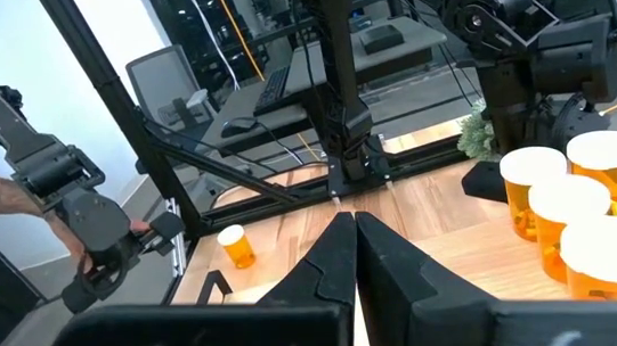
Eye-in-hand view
Q1. Estimate the distance between the camera and point [8, 252]. No need to be exact.
A1. 2.8 m, roughly.

Q2. Which is farther away in this picture, point [230, 64] or point [416, 48]?
A2. Point [230, 64], by depth.

Q3. What's the z-distance of point [35, 82] from the camera? No need to be exact.
A3. About 2.8 m from the camera.

Q4. i need the depth for point [439, 109]
No need to be exact.
A4. The depth is 2.9 m.

Q5. Point [557, 294] and point [244, 73]: which one is nearer to the camera?
A5. It's point [557, 294].

